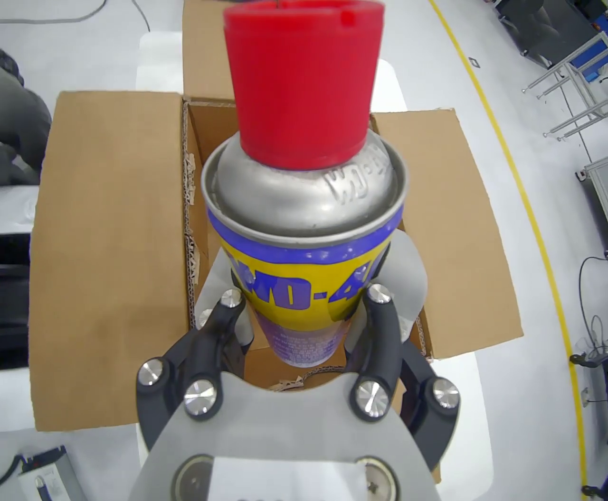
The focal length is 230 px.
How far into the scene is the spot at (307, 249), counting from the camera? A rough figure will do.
The spot at (307, 249) sits about 6 centimeters away.

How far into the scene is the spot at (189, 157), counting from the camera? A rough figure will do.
The spot at (189, 157) sits about 23 centimeters away.

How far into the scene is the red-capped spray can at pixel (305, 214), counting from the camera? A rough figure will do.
The red-capped spray can at pixel (305, 214) sits about 6 centimeters away.

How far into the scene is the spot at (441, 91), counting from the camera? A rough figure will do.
The spot at (441, 91) sits about 168 centimeters away.

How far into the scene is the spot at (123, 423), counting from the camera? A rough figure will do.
The spot at (123, 423) sits about 16 centimeters away.

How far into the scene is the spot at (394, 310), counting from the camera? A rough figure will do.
The spot at (394, 310) sits about 8 centimeters away.

